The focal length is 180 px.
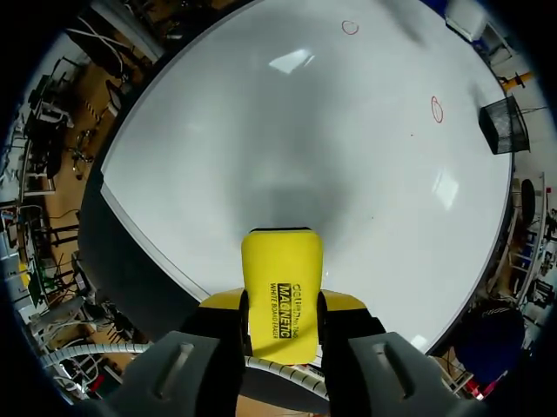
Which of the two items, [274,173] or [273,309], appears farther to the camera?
[274,173]

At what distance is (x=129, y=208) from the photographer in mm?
160

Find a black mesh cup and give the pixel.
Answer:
[497,124]

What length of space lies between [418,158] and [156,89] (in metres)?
0.318

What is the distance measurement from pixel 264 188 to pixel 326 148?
0.216 feet

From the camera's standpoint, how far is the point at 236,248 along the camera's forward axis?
6.33 inches

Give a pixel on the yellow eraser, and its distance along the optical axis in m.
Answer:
(281, 287), 0.096 m

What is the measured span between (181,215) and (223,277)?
73mm

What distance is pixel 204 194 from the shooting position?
157 mm

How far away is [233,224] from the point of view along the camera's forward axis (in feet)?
0.522

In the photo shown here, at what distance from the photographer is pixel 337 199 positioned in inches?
6.14

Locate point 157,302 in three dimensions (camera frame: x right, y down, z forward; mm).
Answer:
(-155, 112, 168)

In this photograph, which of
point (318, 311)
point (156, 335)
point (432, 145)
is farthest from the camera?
point (156, 335)

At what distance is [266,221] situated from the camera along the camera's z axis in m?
0.159

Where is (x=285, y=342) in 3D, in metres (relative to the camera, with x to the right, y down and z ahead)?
(0.002, 0.080, 0.093)

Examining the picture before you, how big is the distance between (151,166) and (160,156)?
15mm

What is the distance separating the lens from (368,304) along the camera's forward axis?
0.538 ft

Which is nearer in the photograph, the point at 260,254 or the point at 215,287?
the point at 260,254

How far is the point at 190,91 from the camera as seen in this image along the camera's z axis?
0.488 feet
